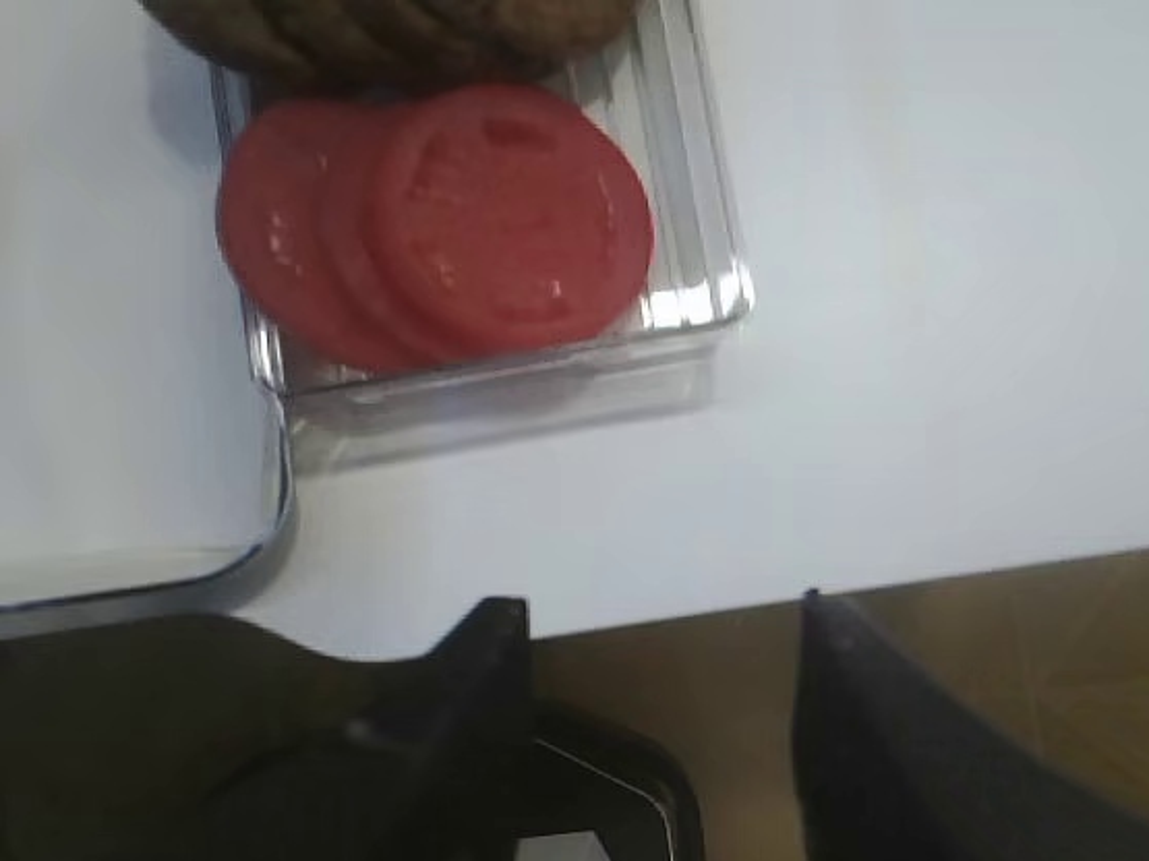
<question>Width across the slice at x=510, y=226, please. I need it in centimeters.</question>
<answer>Around 8 cm across.</answer>
